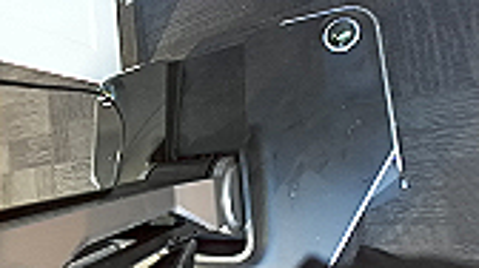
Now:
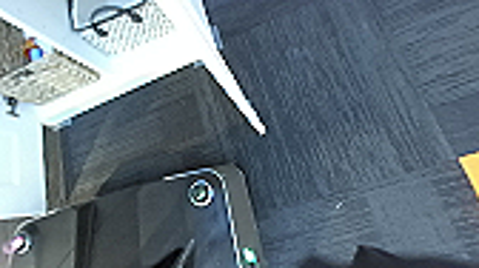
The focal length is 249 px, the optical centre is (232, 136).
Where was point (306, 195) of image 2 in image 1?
[451, 82]
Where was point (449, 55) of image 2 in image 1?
out of view
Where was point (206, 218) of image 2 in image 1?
[346, 66]
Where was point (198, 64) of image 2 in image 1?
out of view
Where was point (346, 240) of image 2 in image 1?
out of view
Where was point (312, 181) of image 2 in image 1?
[465, 65]
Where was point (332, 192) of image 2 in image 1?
out of view
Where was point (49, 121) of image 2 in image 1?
out of view
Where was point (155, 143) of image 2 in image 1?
[243, 16]
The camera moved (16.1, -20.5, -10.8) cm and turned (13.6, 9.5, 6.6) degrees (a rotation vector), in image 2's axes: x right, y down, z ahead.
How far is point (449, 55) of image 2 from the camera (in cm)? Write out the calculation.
Match in image 1: out of view, so can't triangulate
Depth by eye ≈ 72.4 cm
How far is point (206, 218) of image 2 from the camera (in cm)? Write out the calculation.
Match in image 1: (346, 66)
Lens distortion: small
Corrected for the turn = (346, 66) rotated by (-13.6, -9.5, -6.6) degrees = (291, 120)
Disparity in y = 120 - 218 = -98 px
Pixels from centre = 120 - 136 = -16 px
Depth = (focal length * move down - pixels from centre * move ahead) / disparity = (249 * (-20.5) - (-16) * (-10.8)) / (-98) = (-5104.5 - 172.8) / (-98) = -5277.3 / (-98) = 53.9 cm
